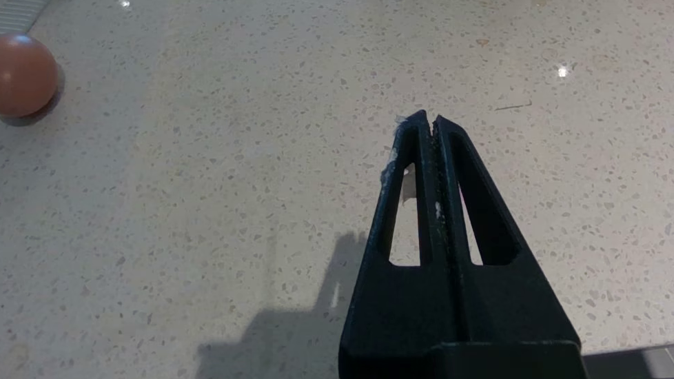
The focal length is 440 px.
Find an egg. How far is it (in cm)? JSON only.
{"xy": [13, 70], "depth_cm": 28.3}
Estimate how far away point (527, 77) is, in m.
0.31
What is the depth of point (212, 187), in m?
0.27
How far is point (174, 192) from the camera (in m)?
0.27
